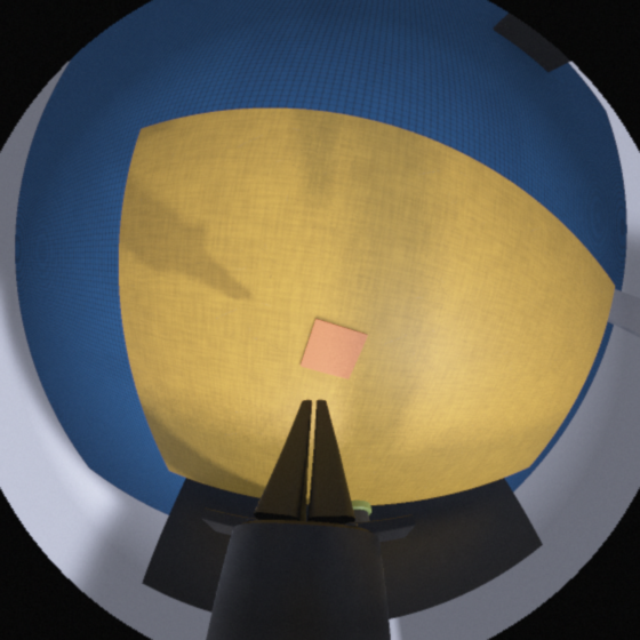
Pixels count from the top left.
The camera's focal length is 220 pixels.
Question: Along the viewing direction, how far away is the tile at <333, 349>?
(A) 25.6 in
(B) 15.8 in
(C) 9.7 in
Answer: C

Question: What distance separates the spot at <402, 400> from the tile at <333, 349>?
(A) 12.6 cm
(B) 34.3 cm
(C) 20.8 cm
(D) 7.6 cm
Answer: A

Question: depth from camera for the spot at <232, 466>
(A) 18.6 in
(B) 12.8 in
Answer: B

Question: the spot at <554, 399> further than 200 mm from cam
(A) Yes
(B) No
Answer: A

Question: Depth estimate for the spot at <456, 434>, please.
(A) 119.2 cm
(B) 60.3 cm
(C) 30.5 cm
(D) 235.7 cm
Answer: C

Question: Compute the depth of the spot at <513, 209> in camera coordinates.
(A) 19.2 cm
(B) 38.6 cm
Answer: A

